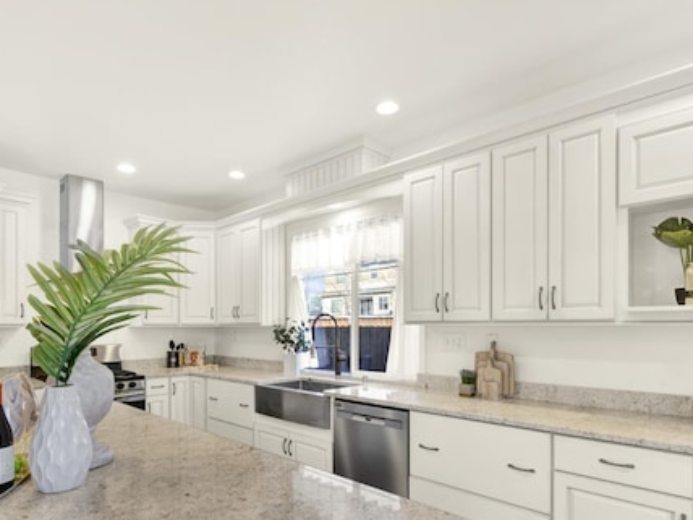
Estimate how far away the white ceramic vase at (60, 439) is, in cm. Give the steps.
Edges: (62, 385), (62, 492)
Physical size ~ 27.1 cm
Size in the image = 492 - 385 = 107 px
Focal length ~ 440 px
Depth = focal length * physical size / size in the image = 440 * 27.1 / 107 = 111.4 cm
